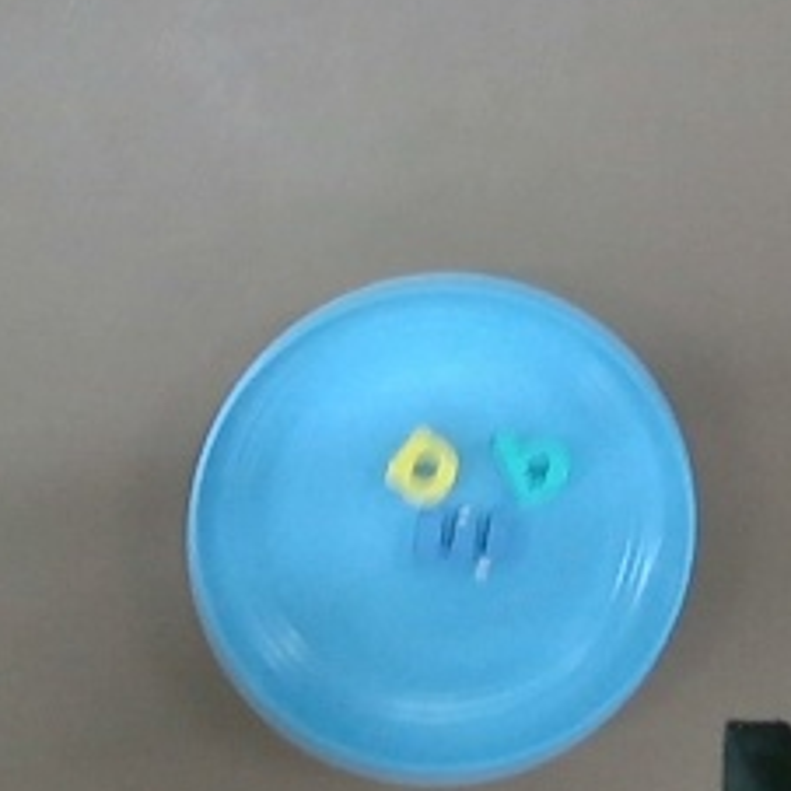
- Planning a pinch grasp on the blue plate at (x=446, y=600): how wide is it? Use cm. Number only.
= 19.8
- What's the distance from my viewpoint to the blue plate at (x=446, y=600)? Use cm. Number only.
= 54.7
